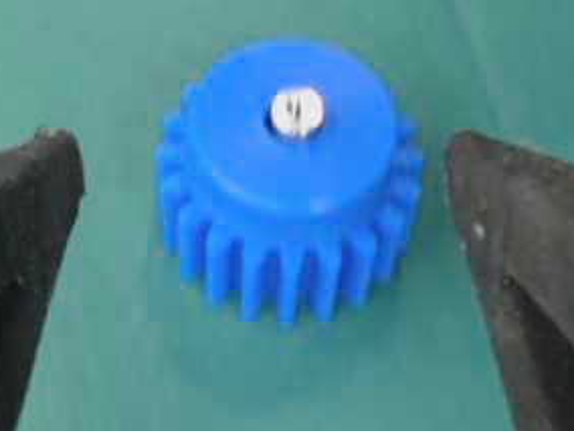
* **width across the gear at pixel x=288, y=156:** 6 centimeters
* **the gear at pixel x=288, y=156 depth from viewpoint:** 30 centimeters
